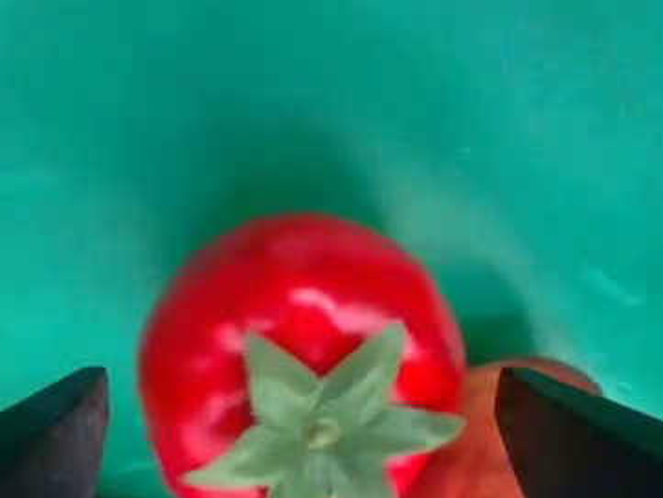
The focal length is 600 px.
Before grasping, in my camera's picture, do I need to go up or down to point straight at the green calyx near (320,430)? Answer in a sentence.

To aim directly at the green calyx near (320,430), the end effector must shift, in its own camera frame, down.

